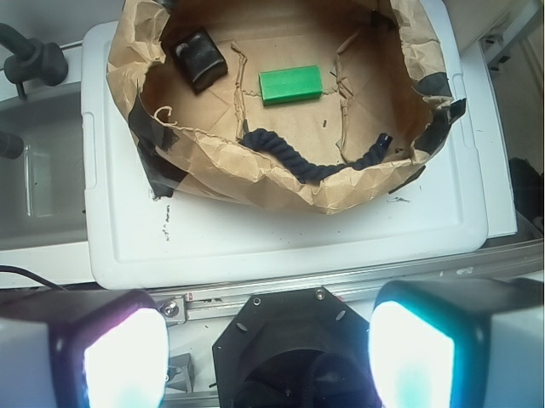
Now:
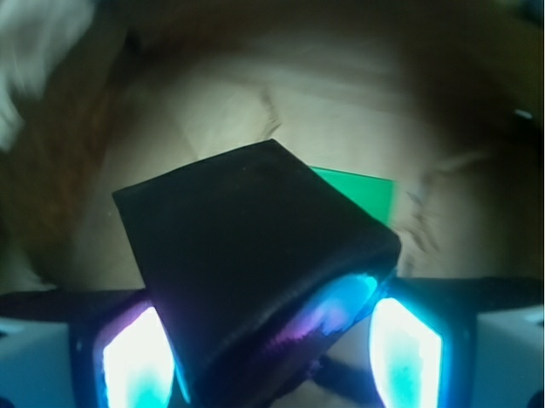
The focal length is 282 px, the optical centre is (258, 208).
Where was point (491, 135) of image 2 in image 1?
[362, 26]
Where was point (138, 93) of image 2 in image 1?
[167, 68]
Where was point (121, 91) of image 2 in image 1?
[157, 69]
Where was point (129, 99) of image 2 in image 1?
[163, 72]
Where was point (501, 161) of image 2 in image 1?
[372, 38]
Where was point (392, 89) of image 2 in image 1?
[301, 21]
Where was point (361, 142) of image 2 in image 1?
[294, 54]
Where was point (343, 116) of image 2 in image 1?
[280, 43]
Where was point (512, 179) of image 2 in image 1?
[380, 45]
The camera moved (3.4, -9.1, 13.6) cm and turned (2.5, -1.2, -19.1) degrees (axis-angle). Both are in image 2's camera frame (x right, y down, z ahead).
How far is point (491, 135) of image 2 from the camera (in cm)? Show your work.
In image 1: (362, 26)
Lens distortion: too large to triangulate
Depth: about 15.6 cm
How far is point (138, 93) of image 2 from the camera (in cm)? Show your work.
In image 1: (167, 68)
Lens distortion: small
Corrected for the turn = (167, 68) rotated by (-2.5, 1.2, 19.1) degrees = (223, 63)
Disparity in x = 223 - 138 = 85 px
Pixels from centre = 223 - 258 = -35 px
Depth = (focal length * move right - pixels from centre * move ahead) / disparity = (282 * 3.4 - (-35) * 13.6) / 85 = (958.8 - (-476)) / 85 = 1434.8 / 85 = 16.9 cm
